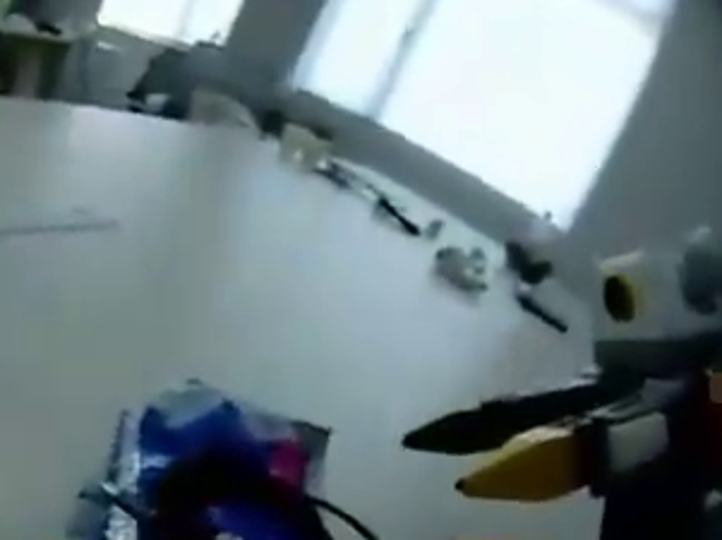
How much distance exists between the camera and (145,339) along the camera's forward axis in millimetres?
350

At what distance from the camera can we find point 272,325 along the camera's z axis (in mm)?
468

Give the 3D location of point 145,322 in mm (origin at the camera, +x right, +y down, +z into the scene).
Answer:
(-166, 39, 367)

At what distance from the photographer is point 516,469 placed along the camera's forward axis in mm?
200

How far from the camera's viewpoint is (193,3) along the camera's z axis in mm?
3235

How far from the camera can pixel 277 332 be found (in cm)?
46.0

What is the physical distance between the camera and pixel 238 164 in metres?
1.02

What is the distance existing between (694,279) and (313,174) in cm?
116.2

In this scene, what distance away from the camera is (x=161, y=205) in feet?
2.02

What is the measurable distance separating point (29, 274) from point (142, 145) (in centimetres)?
57.7

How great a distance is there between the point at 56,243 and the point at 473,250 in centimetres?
91.5

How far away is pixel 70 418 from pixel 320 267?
17.88 inches

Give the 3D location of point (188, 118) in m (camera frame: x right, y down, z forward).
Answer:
(-0.741, -0.694, 2.121)

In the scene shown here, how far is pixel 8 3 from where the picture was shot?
8.018 feet

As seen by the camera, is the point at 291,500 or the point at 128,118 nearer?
the point at 291,500

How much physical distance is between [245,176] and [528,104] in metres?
1.83

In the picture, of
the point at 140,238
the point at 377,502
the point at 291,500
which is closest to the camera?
the point at 291,500

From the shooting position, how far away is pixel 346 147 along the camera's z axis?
277.3cm

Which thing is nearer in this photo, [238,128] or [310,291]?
[310,291]

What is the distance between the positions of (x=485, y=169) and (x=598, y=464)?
2.37 metres

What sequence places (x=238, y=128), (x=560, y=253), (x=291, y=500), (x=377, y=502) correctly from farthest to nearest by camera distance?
(x=560, y=253)
(x=238, y=128)
(x=377, y=502)
(x=291, y=500)

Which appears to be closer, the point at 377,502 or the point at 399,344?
the point at 377,502

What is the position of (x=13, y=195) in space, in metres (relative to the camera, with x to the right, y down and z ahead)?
(-0.363, -0.092, 0.448)
